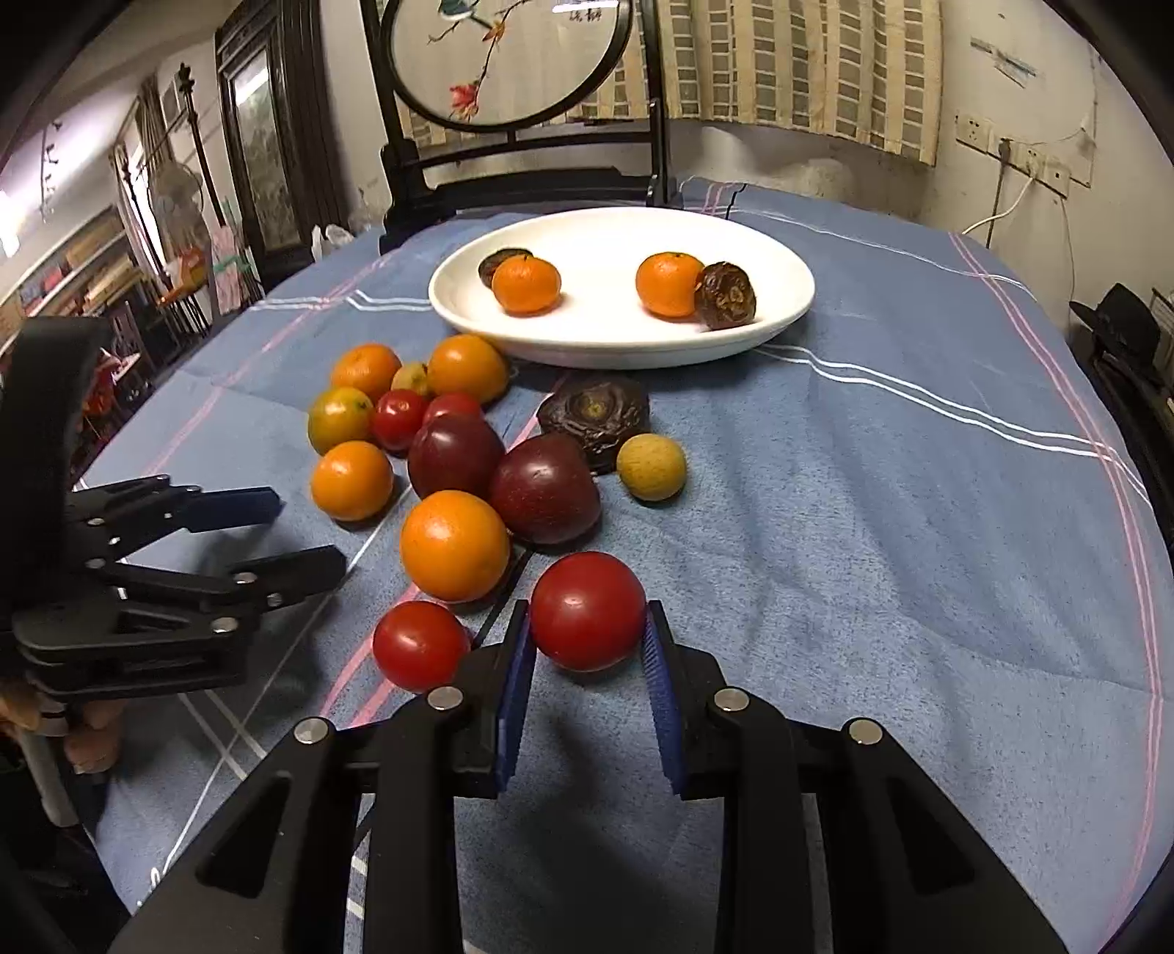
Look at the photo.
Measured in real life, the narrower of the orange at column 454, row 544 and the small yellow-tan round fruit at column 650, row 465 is the small yellow-tan round fruit.
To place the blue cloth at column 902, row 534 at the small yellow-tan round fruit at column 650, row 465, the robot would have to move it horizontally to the left in the image.
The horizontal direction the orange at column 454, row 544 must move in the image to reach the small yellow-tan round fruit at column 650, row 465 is right.
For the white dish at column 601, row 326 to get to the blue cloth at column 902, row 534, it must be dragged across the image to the right.
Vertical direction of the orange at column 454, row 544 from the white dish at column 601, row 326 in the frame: down
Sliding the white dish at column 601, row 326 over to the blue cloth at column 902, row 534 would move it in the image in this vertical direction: down.
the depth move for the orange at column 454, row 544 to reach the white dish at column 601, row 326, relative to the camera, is farther
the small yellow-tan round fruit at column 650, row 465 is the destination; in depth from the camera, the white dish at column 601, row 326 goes closer
